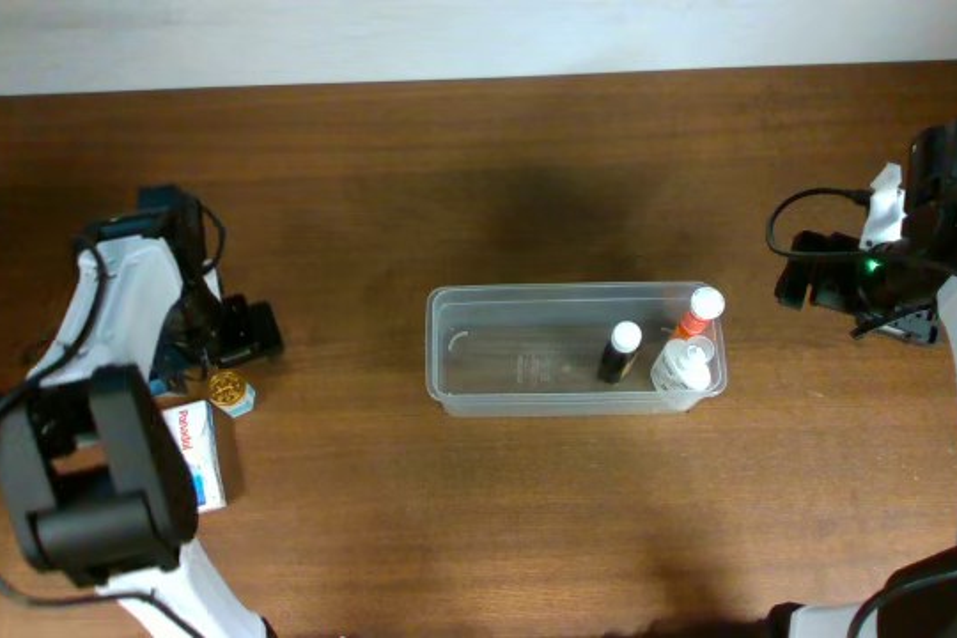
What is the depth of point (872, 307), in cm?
66.7
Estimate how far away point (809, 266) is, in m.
0.705
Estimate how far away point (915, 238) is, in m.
0.549
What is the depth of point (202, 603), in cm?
58.3
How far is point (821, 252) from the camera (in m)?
0.707
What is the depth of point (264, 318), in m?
0.848
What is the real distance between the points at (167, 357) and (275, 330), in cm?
10.8
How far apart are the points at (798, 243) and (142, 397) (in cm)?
53.9
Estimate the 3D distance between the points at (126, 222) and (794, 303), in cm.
56.7
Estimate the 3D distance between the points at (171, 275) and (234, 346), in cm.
18.1
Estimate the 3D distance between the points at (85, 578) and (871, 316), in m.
0.623
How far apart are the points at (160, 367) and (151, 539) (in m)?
0.335
